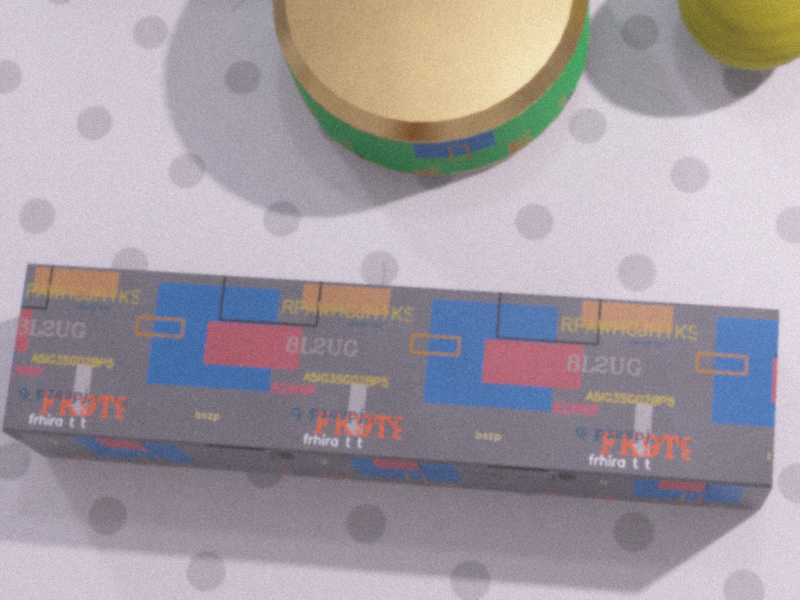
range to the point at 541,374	442mm
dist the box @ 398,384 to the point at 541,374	35mm
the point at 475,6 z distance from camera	472mm
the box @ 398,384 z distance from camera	445mm
